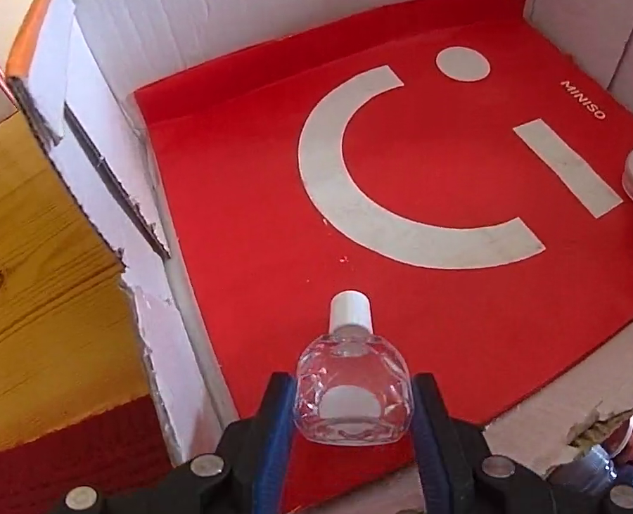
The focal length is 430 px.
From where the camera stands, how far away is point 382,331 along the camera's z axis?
150 mm

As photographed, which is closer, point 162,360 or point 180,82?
point 162,360

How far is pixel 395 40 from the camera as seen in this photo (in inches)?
9.12

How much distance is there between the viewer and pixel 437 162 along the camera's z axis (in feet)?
0.62

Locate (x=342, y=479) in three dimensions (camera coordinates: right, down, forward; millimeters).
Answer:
(7, 70, 123)

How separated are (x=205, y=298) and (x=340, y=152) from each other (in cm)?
9.0

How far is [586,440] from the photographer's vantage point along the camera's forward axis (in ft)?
0.30

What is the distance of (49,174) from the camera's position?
0.23 m

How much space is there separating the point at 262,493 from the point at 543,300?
126 millimetres

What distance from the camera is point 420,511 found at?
0.09 metres

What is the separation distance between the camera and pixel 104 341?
0.17 m

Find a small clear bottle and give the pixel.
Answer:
(352, 392)

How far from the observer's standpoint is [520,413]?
0.12 metres

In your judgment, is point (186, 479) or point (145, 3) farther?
point (145, 3)

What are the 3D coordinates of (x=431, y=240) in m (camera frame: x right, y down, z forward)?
(0.046, -0.007, 0.167)

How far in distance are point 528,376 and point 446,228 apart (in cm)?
6.8

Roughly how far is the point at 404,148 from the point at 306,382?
4.90 inches

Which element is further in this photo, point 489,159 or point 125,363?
point 489,159
